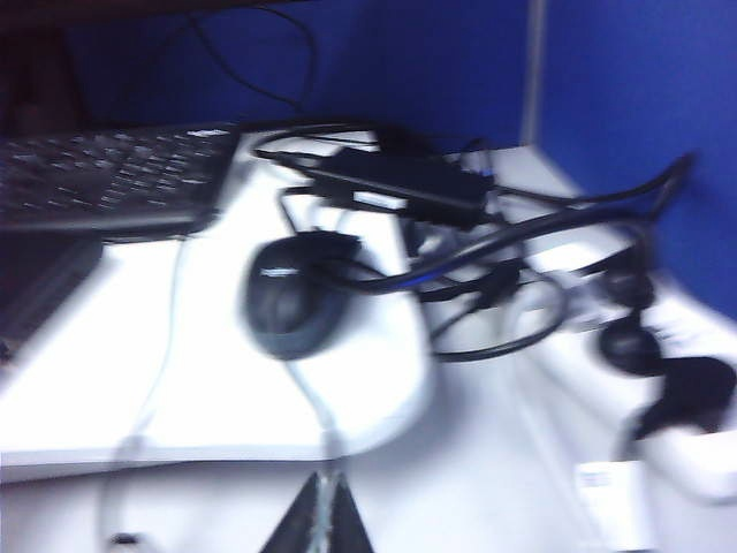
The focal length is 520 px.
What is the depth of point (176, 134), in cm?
47.7
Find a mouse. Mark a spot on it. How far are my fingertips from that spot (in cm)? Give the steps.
Where the fingertips would meet: pixel (326, 478), depth ≈ 9.6 cm
Mouse: pixel (293, 311), depth ≈ 25.2 cm
Forward = object depth - fingertip depth = 25.2 - 9.6 = 15.6 cm
Right of the fingertips ≈ -3.1 cm
Down from the fingertips ≈ -1.9 cm
Total distance = sqrt(forward^2 + right^2 + down^2) = sqrt(15.6^2 + (-3.1)^2 + (-1.9)^2) = 16.0 cm
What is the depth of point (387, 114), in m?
0.605
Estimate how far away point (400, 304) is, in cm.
28.9
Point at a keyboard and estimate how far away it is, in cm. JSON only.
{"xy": [139, 181], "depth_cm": 41.5}
